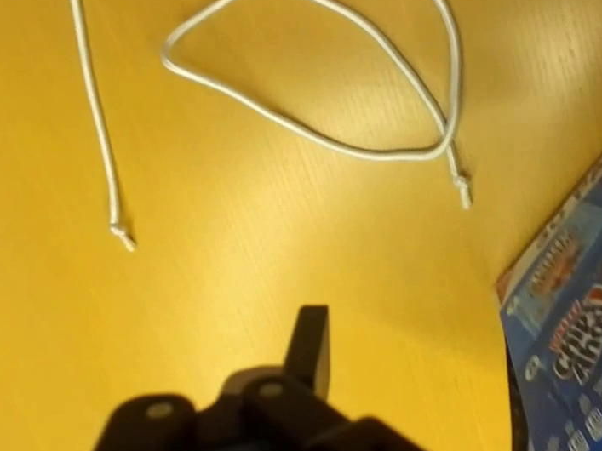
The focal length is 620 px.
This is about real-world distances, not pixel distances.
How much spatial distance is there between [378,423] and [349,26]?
388mm

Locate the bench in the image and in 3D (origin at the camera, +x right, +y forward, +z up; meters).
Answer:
[232,290], at (-0.057, 0.544, -0.056)

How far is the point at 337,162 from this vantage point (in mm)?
482

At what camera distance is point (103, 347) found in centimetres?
59.4

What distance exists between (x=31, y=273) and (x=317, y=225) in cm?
26.3

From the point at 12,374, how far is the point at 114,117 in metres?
0.28

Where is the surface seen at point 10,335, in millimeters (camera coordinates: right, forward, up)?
(-264, 612, -102)

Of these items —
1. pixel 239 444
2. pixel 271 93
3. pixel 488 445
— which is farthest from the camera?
pixel 488 445

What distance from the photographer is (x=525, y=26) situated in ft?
1.36

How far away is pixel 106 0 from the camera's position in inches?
18.87

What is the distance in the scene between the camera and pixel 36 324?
601 mm

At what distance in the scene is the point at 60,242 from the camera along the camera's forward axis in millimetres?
564

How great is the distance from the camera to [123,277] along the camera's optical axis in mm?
563

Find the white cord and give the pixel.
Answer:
(378, 156)

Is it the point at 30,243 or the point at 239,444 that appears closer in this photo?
the point at 239,444

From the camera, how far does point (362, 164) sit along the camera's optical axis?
18.78 inches

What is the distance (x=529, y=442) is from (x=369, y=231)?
8.80 inches

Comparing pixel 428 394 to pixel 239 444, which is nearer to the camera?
pixel 239 444

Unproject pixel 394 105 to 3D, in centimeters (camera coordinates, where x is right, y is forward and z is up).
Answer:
(6.9, 45.5, 8.8)
